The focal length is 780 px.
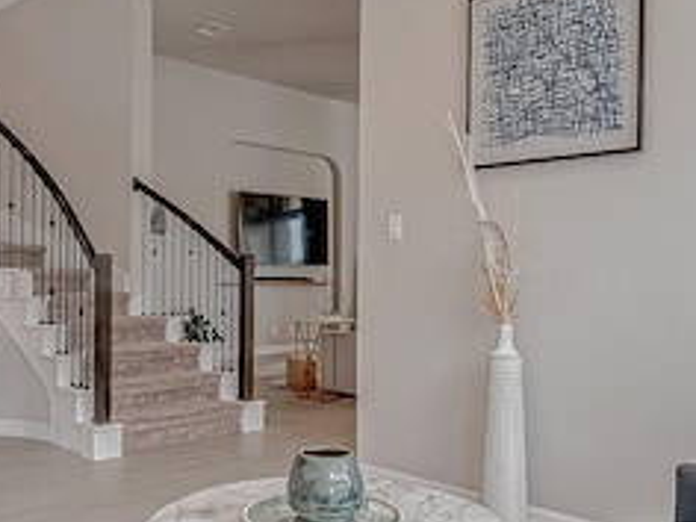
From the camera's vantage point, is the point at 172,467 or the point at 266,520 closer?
the point at 266,520

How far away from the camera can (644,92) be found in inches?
114

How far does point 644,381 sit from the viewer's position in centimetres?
289

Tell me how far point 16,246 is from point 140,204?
3.18 feet

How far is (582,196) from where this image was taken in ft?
10.1

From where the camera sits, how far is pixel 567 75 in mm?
3103

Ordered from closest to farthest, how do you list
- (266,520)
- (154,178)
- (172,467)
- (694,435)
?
(266,520) → (694,435) → (172,467) → (154,178)

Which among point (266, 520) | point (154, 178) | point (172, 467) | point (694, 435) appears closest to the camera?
point (266, 520)

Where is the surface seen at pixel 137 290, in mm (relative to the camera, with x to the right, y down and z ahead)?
(-1590, 230, 5708)

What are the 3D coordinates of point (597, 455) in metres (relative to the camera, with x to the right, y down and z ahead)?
(0.94, 0.75, 3.01)

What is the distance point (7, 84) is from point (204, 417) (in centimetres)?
310

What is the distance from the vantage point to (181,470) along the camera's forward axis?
415 cm

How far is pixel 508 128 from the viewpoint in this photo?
10.8 ft

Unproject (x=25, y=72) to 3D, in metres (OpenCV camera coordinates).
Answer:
(-2.51, -1.45, 5.91)

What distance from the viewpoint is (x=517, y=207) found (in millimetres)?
3275

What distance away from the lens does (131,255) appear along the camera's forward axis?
5.61 meters

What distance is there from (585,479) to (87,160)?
4.29m

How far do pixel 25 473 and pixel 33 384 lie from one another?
40.4 inches

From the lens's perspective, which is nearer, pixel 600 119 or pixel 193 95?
pixel 600 119

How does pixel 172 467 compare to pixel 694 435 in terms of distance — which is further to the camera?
pixel 172 467

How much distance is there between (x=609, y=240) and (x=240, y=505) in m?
1.77

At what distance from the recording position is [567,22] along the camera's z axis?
3.10 metres

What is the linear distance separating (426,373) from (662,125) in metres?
1.46
